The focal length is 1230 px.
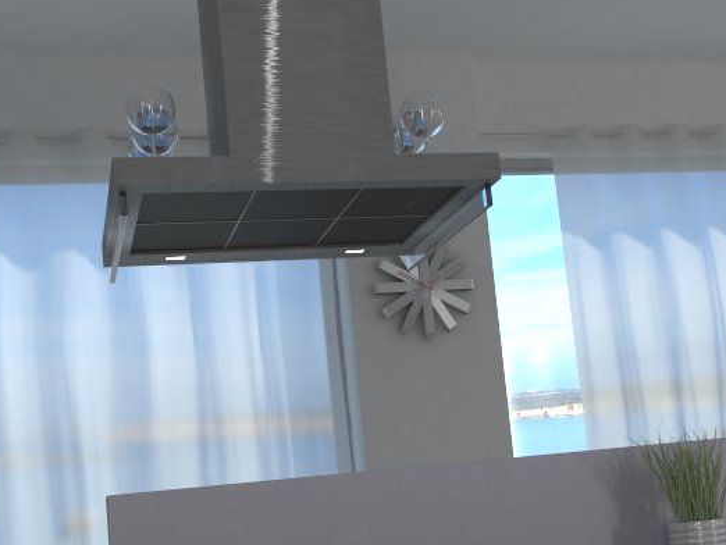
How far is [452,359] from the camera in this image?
6.05 meters

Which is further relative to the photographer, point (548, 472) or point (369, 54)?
point (369, 54)

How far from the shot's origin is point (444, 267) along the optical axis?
240 inches

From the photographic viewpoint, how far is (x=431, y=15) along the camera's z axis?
19.5 ft

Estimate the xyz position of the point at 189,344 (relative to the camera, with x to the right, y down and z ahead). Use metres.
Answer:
(-0.80, 0.34, 5.81)

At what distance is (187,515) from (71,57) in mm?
3769

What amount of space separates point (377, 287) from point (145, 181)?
3045 mm

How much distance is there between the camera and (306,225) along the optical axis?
3603mm

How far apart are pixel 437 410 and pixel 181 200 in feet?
9.87

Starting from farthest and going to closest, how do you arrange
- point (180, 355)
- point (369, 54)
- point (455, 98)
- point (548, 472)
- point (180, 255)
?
point (455, 98), point (180, 355), point (180, 255), point (369, 54), point (548, 472)

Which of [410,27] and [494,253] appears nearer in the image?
[410,27]

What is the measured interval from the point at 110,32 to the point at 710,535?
156 inches

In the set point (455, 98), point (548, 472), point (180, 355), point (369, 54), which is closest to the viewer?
point (548, 472)

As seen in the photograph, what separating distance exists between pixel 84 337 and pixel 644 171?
9.93 ft

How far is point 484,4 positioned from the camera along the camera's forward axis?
230 inches

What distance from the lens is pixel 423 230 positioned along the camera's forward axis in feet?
12.3

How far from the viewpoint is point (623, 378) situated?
6306mm

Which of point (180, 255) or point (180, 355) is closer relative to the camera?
point (180, 255)

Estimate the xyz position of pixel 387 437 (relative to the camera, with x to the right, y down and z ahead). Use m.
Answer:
(0.12, 0.79, 5.89)

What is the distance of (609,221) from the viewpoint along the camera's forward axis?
6.51m

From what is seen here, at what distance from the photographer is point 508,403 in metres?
6.36

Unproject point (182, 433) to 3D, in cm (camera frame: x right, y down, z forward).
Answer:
(-83, 75, 575)

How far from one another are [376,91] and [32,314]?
9.81ft
